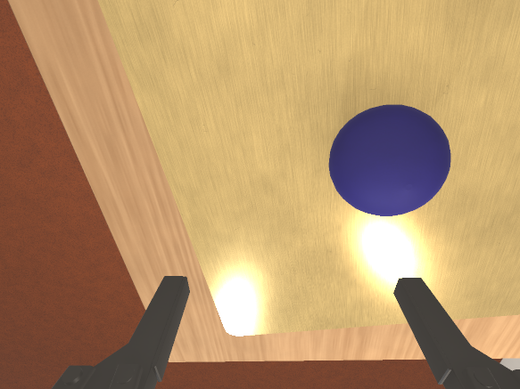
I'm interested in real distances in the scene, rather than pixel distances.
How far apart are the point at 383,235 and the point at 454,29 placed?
15.3 cm

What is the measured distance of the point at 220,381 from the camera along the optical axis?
2038 mm

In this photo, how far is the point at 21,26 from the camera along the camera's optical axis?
0.166 m

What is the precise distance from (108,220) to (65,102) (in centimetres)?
9.9

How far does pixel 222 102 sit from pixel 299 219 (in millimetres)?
111

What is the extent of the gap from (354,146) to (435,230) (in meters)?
0.142

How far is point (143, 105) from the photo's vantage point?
0.603 feet

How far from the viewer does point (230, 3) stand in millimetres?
153

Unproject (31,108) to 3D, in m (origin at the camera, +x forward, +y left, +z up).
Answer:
(1.068, 0.897, 0.341)

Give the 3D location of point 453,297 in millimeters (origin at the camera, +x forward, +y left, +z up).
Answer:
(262, -197, -105)

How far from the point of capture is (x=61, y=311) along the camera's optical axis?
5.548 ft

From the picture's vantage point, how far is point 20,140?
1137 millimetres

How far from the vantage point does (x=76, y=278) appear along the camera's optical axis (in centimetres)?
153.7

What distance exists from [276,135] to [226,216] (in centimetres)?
8.2

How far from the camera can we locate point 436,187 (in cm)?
13.6

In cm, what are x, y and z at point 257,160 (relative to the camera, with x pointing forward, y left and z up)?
(19.9, 0.1, 2.6)

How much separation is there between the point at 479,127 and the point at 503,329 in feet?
0.832

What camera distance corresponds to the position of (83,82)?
18.0cm
